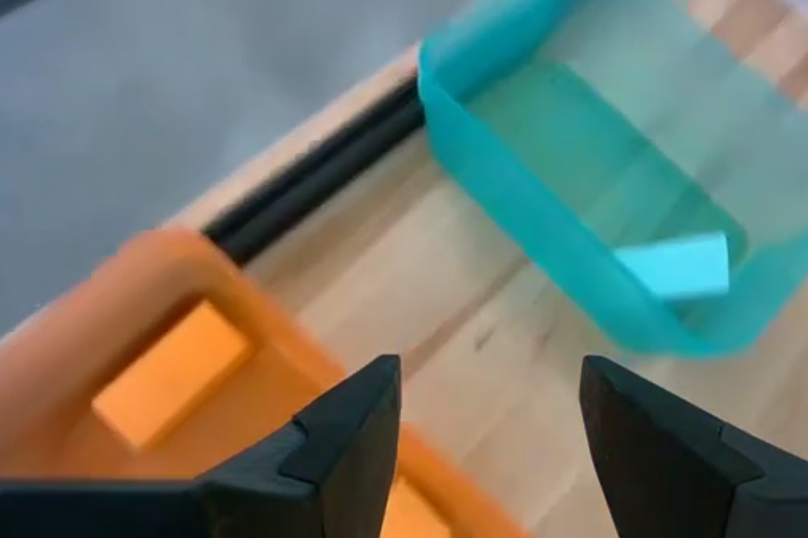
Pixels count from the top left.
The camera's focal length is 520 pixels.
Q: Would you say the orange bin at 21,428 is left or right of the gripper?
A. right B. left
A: B
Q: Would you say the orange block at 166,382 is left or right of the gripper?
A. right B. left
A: B
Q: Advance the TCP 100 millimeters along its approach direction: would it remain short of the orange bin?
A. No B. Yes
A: A
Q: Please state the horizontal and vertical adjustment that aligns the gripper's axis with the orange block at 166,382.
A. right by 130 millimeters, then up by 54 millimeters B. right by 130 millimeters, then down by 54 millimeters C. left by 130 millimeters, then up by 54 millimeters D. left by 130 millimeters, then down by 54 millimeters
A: D
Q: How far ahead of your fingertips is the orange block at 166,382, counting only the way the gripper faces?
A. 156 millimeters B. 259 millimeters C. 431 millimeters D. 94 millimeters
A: D
